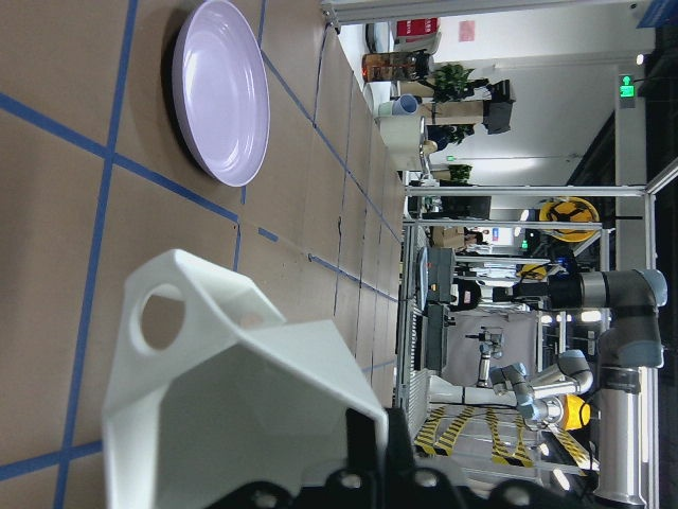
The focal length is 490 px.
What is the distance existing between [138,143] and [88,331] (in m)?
0.167

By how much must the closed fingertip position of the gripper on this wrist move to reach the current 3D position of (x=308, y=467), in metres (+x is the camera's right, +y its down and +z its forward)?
(-0.024, 0.014, 0.005)

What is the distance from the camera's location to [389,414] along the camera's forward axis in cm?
15.0

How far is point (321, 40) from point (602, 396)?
92.5 cm

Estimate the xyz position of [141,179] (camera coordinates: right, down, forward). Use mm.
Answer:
(-182, -66, 440)

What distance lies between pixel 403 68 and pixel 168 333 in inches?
51.86

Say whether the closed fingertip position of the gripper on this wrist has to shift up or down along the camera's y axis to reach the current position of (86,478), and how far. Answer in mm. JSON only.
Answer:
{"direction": "down", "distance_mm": 122}

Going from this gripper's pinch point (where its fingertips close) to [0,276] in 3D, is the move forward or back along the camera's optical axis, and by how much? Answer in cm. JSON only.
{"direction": "forward", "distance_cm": 15.2}

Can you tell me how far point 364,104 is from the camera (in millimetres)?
1281

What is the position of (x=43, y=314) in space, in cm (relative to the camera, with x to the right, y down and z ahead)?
(-21.2, 4.3, 34.5)

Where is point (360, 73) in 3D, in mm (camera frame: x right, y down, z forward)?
(48, -506, 1377)

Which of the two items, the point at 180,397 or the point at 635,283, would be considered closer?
the point at 180,397

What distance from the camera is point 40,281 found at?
0.342 meters

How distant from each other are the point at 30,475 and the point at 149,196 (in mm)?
239

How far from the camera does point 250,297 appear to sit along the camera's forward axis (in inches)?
12.14

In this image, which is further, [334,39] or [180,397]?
[334,39]

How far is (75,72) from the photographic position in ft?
1.194

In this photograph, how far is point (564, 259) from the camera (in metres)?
1.023

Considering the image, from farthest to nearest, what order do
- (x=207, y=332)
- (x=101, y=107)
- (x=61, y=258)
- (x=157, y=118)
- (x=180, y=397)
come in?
(x=157, y=118)
(x=101, y=107)
(x=61, y=258)
(x=180, y=397)
(x=207, y=332)

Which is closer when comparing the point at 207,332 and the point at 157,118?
the point at 207,332

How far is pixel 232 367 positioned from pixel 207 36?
454 mm

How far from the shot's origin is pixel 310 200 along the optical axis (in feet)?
2.932

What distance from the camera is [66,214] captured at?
0.362 metres

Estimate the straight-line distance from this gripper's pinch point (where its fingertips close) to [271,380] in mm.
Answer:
44

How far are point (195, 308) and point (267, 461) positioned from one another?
0.198 feet

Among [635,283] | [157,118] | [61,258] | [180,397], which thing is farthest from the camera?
[635,283]

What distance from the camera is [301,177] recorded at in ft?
2.754
